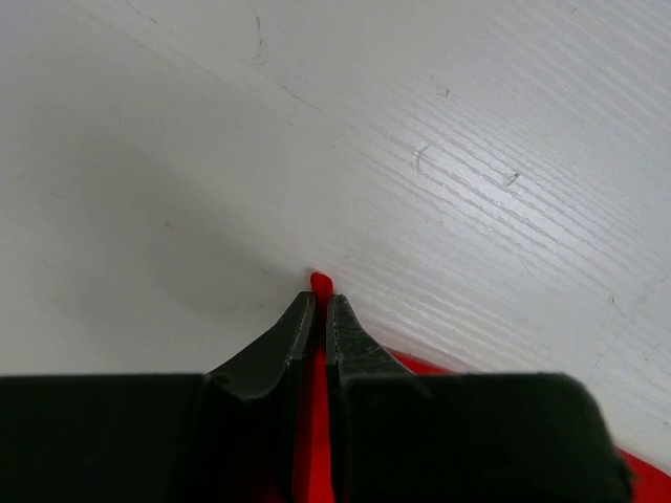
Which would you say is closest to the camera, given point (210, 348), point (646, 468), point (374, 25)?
point (374, 25)

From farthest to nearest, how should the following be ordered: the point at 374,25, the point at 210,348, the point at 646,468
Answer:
the point at 646,468, the point at 210,348, the point at 374,25

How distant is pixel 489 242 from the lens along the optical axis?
0.149 m

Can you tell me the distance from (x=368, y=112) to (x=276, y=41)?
0.037 metres

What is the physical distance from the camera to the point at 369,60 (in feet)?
0.440

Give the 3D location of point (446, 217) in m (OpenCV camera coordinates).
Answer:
(0.038, -0.014, 0.147)

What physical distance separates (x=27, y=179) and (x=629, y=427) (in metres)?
0.249

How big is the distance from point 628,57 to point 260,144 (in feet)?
0.421

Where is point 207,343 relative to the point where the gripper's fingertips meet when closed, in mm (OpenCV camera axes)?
(-43, 16, 3)

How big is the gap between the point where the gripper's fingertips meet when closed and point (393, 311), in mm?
27

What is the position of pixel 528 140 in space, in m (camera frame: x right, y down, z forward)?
(0.066, -0.041, 0.142)

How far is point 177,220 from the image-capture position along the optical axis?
14.2 cm

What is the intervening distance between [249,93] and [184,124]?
0.024 m

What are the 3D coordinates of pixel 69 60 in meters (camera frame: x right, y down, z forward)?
(-0.086, -0.063, 0.130)

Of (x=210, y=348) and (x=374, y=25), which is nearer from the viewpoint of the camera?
(x=374, y=25)

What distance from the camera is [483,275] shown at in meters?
0.152

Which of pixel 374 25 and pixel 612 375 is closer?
pixel 374 25

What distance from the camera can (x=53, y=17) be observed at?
127mm

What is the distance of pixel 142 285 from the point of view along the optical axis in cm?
14.7

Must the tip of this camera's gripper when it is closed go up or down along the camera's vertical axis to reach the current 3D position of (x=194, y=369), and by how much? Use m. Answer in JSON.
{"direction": "down", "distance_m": 0.026}

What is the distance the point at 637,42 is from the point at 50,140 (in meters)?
0.199

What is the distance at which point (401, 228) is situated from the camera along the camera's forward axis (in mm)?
147

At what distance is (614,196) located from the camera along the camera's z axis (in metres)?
0.148

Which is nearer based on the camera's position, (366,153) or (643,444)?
(366,153)

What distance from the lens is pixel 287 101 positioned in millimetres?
136

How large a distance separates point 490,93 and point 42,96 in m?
0.148

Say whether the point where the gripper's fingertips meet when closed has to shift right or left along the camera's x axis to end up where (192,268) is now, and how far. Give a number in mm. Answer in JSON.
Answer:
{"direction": "left", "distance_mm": 46}
